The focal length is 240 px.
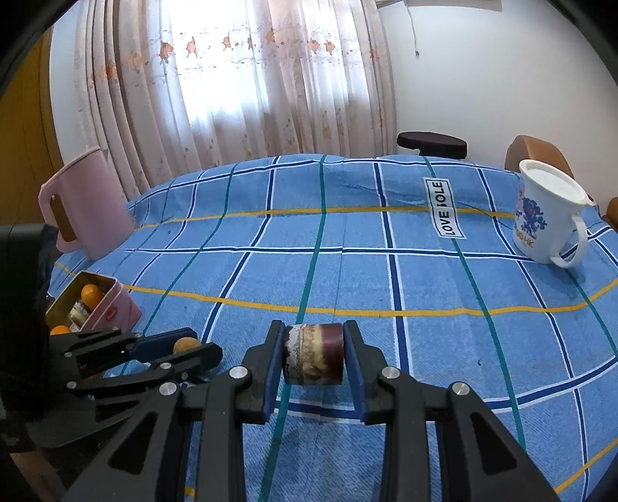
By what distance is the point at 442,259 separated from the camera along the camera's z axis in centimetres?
20.8

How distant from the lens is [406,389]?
67 millimetres

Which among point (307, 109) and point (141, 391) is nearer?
point (141, 391)

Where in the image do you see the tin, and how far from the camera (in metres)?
(110,309), 0.166 metres

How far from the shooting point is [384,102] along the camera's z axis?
174.4cm

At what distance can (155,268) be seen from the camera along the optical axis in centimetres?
26.8

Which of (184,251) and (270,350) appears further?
(184,251)

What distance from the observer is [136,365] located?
15.4 cm

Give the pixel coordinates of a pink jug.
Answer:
[89, 204]

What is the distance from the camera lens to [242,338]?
171 mm

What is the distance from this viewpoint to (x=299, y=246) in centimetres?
25.5

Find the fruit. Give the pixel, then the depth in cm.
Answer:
[187, 343], 14.6 cm

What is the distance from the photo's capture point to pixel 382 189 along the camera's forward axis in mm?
280

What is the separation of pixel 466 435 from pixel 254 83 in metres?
1.448

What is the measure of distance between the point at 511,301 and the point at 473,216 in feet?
0.450

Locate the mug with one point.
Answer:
[541,220]

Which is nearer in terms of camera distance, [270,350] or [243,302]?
[270,350]

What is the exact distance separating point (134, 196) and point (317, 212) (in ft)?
3.017

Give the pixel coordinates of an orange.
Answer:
(92,291)

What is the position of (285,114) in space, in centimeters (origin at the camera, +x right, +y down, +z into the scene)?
(-14.9, -85.6, 114.2)

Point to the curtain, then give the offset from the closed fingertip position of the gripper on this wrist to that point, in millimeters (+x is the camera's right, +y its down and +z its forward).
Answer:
(251, 85), offset (-326, -1015, 849)

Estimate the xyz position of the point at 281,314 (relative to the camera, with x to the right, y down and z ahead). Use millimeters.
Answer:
(-24, 38, 186)

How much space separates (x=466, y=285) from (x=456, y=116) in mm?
2303
